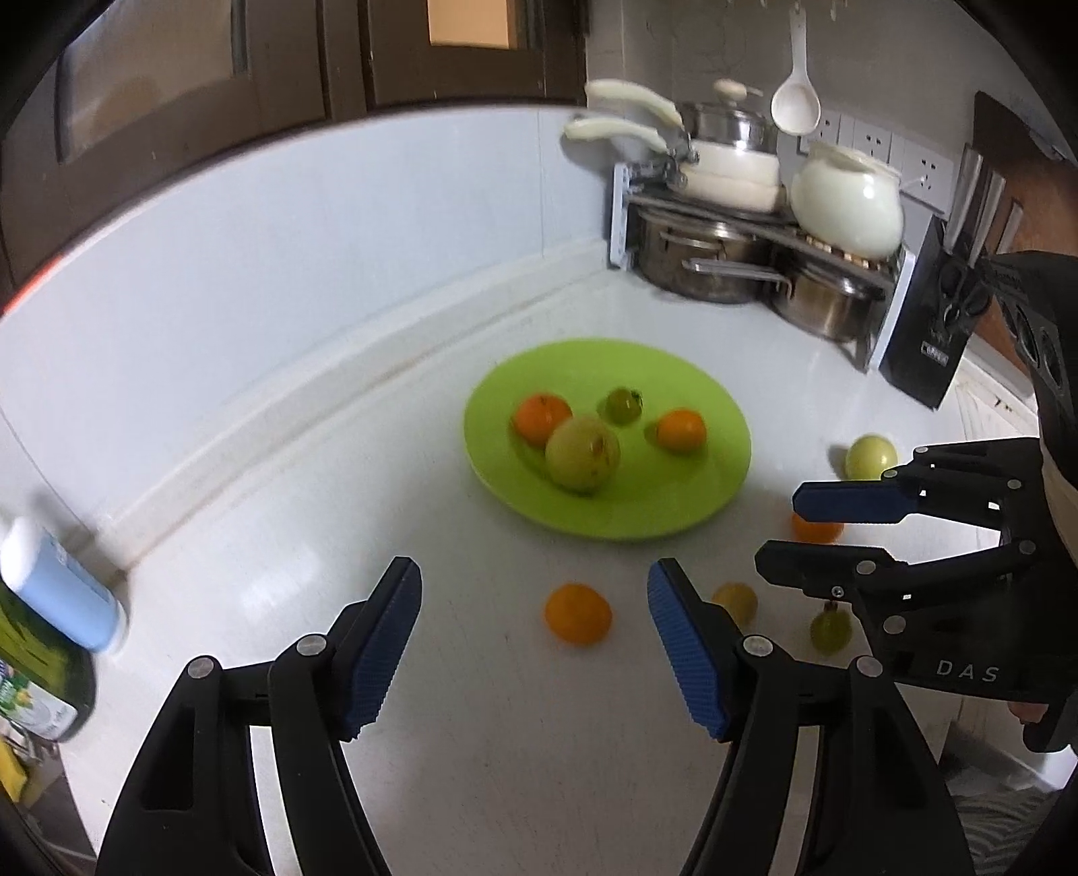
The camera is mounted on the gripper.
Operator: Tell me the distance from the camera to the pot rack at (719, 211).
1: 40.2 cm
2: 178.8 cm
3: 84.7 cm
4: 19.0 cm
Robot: 1
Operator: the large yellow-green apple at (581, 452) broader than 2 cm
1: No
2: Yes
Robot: 2
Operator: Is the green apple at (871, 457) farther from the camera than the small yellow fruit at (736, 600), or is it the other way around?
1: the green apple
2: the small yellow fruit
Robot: 1
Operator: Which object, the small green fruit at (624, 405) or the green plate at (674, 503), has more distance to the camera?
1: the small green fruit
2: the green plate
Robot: 1
